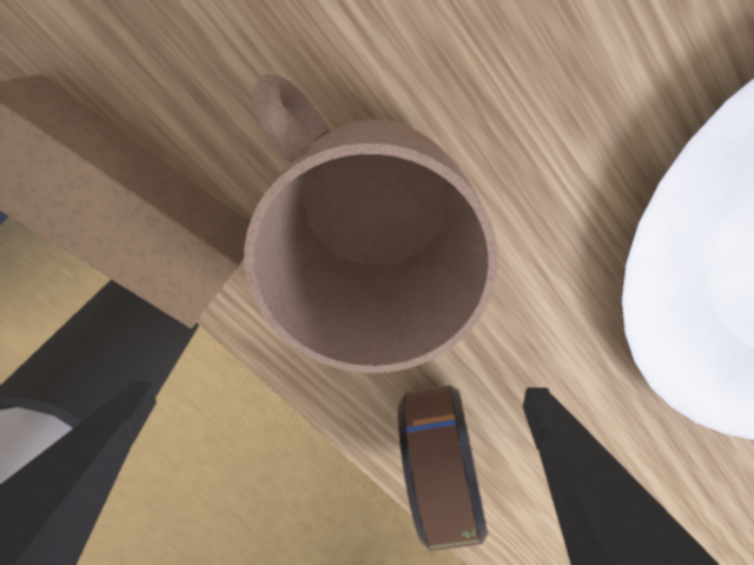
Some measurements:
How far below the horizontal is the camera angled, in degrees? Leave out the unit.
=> 63
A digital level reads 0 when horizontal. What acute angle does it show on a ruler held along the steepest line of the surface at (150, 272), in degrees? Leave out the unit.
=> 0
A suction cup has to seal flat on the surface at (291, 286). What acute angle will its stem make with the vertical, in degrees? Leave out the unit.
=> 87
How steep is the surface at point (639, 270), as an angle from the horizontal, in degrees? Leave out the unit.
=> 16
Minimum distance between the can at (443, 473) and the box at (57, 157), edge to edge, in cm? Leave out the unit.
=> 11.4
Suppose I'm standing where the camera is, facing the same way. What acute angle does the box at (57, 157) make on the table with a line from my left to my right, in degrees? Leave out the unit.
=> 39
